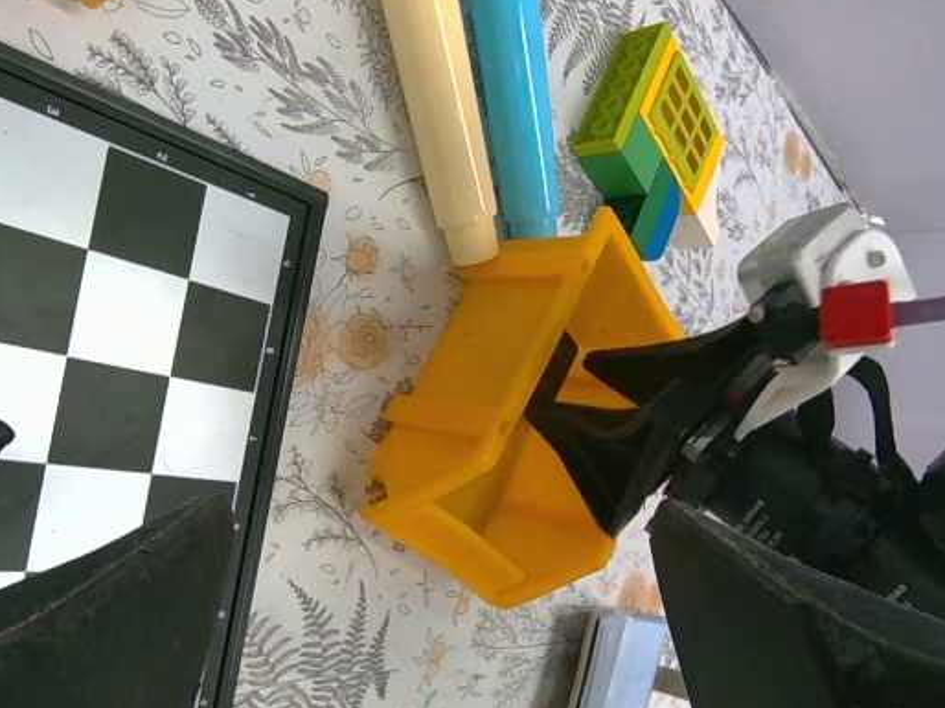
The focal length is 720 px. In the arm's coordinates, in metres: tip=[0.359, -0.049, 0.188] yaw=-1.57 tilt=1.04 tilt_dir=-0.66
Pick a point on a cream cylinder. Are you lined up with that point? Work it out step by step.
Cream cylinder: pixel (423, 17)
Where the gripper would land if lowered vertically: (134, 440)
Gap right in the image ≈ 0.125 m
Gap up in the image ≈ 0.174 m
Image right, in the arm's axes = (cos(yaw), sin(yaw)) = (cos(-1.57), sin(-1.57)) = (0.001, -1.000)
Image up, in the arm's axes = (-sin(yaw), cos(yaw)) = (1.000, 0.001)
Move = gap right · image right + gap up · image up = 0.125 · (0.001, -1.000) + 0.174 · (1.000, 0.001) = (0.174, -0.125) m
Goal = tip + move = (0.359, -0.049) + (0.174, -0.125) = (0.533, -0.174) m
Length of the move = √(0.174² + (-0.125)²) = 0.214 m
Lined up (within 0.02 m)? 0.214 ≥ 0.02, so no
